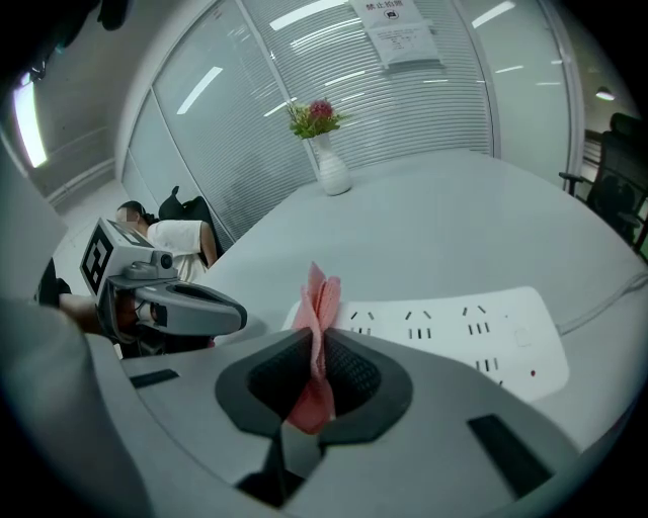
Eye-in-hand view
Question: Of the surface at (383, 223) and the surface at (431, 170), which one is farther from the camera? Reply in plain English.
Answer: Comparing the surface at (383, 223) and the surface at (431, 170), the more distant object is the surface at (431, 170).

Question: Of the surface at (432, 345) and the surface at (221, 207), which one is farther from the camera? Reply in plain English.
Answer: Comparing the surface at (432, 345) and the surface at (221, 207), the more distant object is the surface at (221, 207).

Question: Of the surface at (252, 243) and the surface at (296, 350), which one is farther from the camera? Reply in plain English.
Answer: Comparing the surface at (252, 243) and the surface at (296, 350), the more distant object is the surface at (252, 243).

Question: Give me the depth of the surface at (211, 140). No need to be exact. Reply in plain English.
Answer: The distance from the camera to the surface at (211, 140) is 36 in.

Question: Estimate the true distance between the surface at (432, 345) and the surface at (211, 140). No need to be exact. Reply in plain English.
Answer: The straight-line distance between the surface at (432, 345) and the surface at (211, 140) is 64 in.

